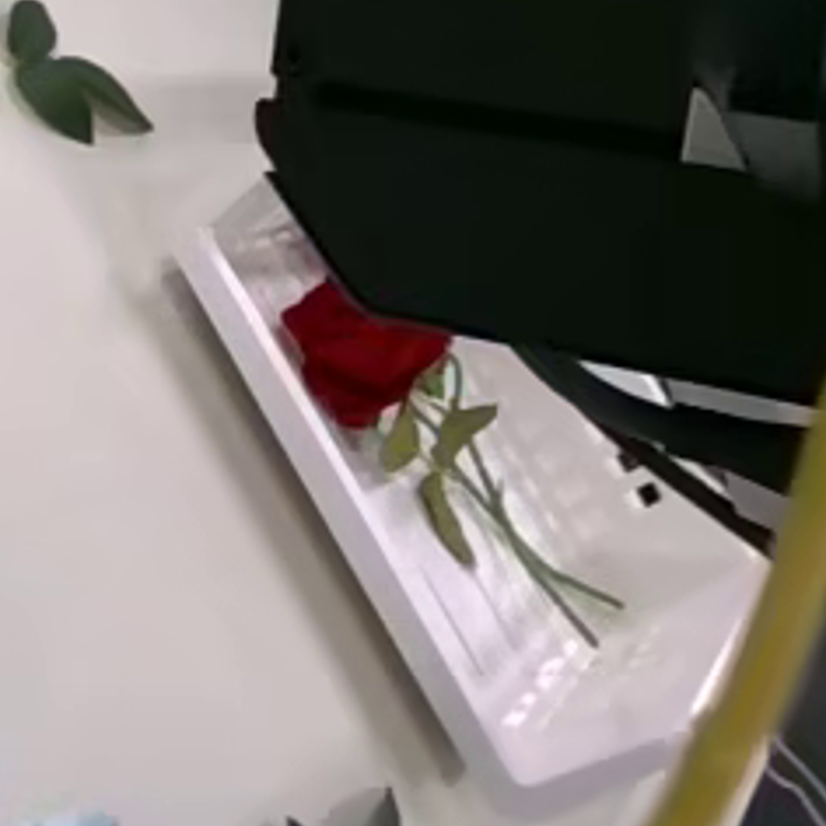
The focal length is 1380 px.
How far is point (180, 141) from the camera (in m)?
0.821
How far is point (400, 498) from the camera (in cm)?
78.6
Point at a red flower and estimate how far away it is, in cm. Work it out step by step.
Position in the image: (348, 362)
Edge pixels: (308, 294), (407, 393)
Size in the image = √((407 - 308)² + (393 - 294)²) = 140 px
Actual size ≈ 7.8 cm
Distance from the camera = focal length · actual size / size in the image = 1380 · 7.8 / 140 = 76.9 cm
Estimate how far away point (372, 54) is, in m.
0.143
